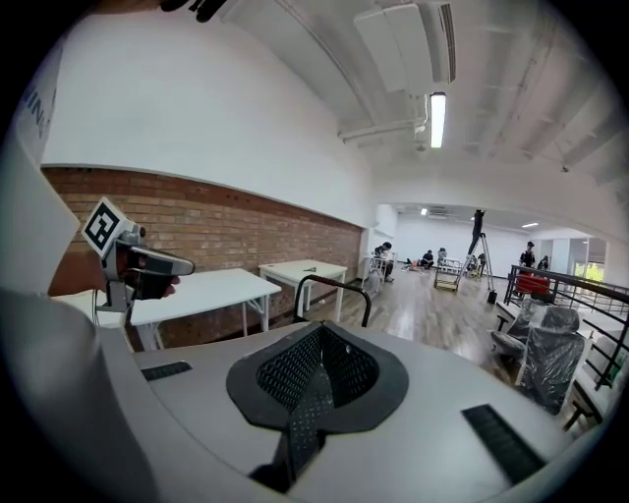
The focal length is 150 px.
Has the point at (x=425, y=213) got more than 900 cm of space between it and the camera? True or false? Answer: false
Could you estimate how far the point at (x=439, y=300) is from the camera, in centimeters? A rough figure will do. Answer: 262 cm from the camera.
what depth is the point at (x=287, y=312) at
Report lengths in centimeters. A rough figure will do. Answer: Approximately 184 cm.
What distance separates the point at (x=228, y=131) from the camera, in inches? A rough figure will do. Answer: 33 in or so.
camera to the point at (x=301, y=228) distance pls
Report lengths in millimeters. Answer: It's about 1864 mm away.
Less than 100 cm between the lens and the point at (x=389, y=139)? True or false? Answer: false
